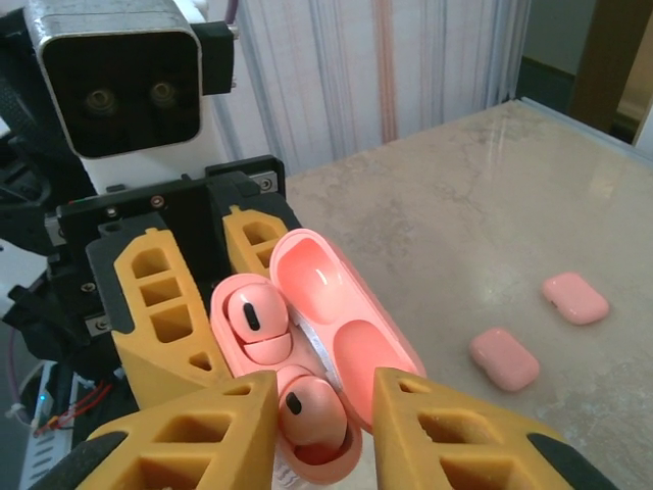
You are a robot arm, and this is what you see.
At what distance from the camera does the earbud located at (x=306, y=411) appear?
It's about 9.0 centimeters away.
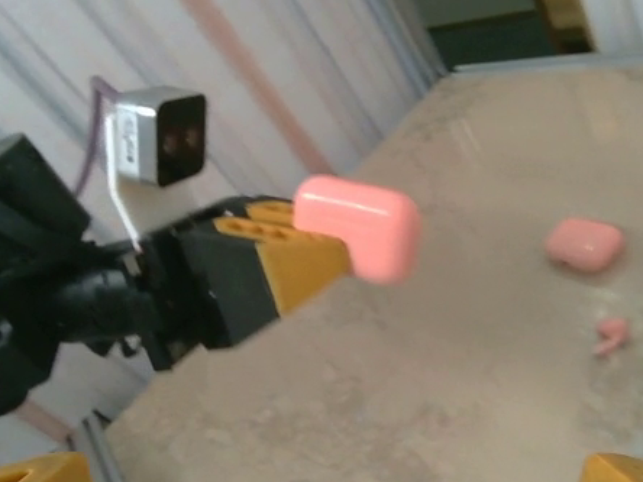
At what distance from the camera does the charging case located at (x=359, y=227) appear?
It's about 25.2 centimeters away.
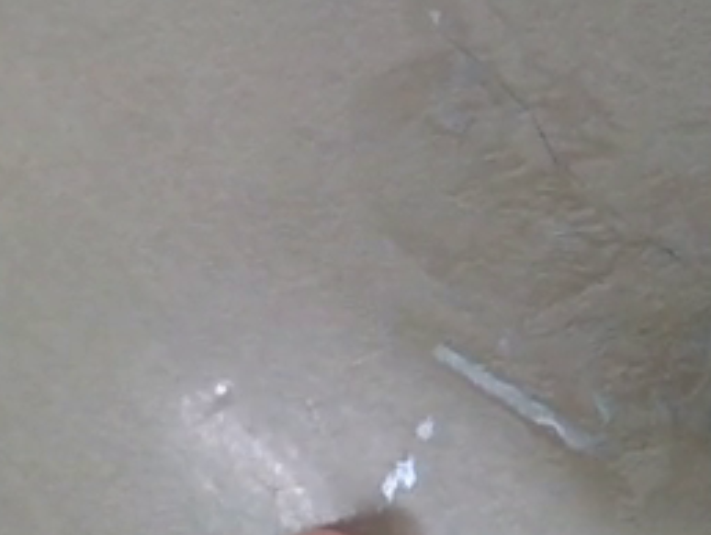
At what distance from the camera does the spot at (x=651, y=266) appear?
It's about 14.0 centimeters away.
